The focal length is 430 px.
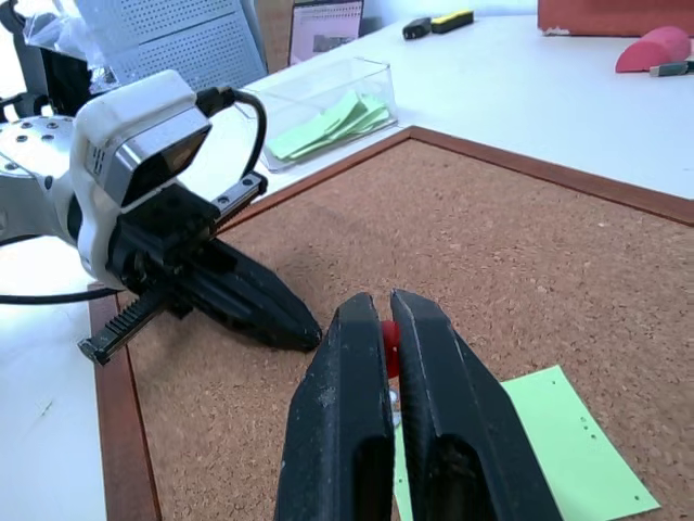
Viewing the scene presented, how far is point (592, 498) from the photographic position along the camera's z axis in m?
0.13

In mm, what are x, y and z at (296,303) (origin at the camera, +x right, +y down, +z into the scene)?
(-21, 20, 203)

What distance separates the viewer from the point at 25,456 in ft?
0.66

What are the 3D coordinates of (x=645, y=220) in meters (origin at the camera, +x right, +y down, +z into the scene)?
(0.155, -0.020, 0.216)

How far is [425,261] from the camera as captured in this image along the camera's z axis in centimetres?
23.1

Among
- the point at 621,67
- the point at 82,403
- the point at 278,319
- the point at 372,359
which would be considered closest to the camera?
the point at 372,359

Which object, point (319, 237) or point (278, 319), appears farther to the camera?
point (319, 237)

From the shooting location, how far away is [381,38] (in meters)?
0.81

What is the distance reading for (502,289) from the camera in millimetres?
202

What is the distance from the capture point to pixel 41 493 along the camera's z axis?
7.22 inches

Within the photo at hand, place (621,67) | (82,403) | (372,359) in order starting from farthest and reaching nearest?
(621,67), (82,403), (372,359)

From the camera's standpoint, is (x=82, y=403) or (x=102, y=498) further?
(x=82, y=403)

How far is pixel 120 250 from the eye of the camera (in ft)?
0.65

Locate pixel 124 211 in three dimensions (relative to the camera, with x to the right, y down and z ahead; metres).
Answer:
(-0.098, -0.022, 0.193)

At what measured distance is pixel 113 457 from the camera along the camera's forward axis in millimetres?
176

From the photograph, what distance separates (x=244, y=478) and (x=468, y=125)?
345 mm

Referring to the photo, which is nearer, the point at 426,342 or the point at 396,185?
the point at 426,342

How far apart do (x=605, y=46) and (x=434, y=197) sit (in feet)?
1.17

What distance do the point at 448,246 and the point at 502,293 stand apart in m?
0.05

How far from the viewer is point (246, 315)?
19.5 cm

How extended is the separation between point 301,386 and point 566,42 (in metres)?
0.59

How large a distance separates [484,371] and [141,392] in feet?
0.61

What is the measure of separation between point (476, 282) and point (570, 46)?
1.437 feet
